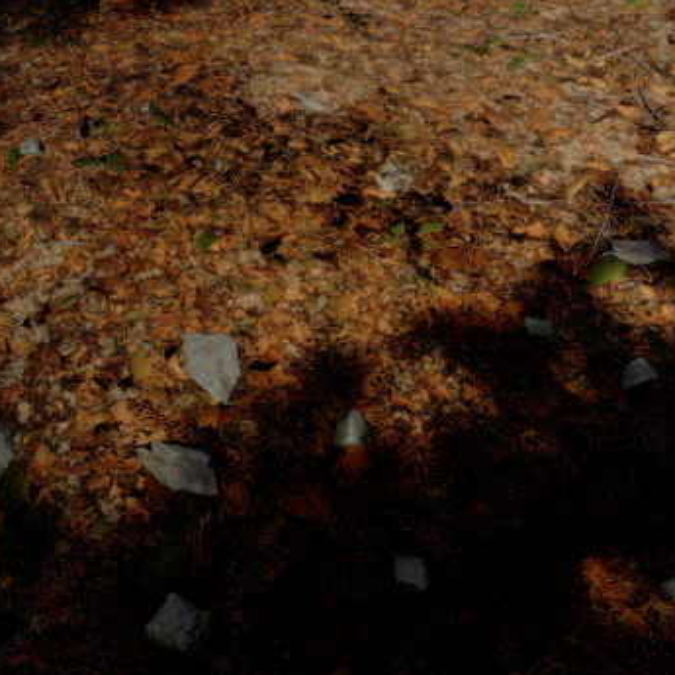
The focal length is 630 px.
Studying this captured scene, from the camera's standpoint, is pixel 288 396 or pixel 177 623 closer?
pixel 177 623

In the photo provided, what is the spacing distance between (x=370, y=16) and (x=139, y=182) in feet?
3.90

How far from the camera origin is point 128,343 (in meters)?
1.33

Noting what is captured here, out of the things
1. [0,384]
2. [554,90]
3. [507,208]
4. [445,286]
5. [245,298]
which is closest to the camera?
[0,384]

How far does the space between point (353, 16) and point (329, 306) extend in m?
1.32

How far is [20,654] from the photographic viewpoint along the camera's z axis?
3.34 feet

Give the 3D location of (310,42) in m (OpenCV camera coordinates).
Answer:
(-0.10, -1.04, 2.14)

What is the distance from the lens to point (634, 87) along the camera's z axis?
2.07 metres

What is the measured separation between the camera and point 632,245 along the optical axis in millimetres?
1669

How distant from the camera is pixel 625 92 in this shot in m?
2.16

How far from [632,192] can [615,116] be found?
0.95ft

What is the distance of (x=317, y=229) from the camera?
62.5 inches

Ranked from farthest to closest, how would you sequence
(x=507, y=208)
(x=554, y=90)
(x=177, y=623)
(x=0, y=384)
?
(x=554, y=90), (x=507, y=208), (x=0, y=384), (x=177, y=623)

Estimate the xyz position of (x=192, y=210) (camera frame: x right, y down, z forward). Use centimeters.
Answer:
(-37, -33, 155)

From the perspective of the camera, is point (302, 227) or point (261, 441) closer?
point (261, 441)

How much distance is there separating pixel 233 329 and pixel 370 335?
308 mm

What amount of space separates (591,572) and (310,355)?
2.25ft

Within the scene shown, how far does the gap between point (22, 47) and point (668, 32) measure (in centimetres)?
234

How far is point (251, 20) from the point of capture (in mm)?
2161

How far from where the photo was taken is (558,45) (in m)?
2.31

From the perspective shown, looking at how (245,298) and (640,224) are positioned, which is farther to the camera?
(640,224)

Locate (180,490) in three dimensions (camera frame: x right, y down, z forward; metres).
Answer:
(-0.30, 0.28, 1.15)

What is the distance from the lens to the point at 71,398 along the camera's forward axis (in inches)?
49.0
